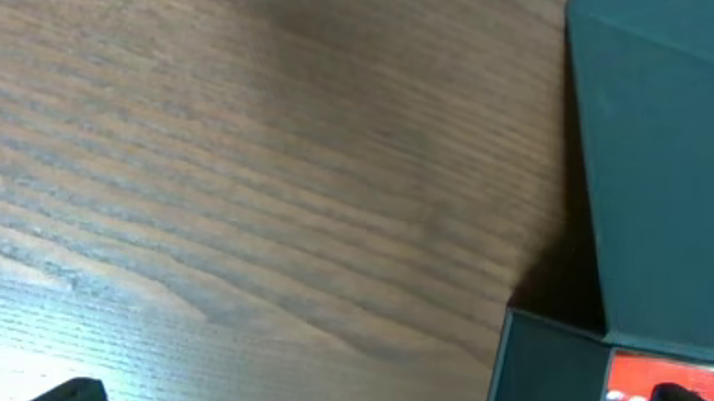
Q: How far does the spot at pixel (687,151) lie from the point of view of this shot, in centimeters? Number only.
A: 30.6
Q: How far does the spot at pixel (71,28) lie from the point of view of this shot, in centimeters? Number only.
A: 26.1
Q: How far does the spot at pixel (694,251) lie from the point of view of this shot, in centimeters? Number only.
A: 27.6
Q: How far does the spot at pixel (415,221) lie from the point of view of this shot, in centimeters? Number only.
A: 30.5
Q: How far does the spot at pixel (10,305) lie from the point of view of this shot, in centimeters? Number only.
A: 25.8
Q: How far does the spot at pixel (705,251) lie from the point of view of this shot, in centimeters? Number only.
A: 27.9
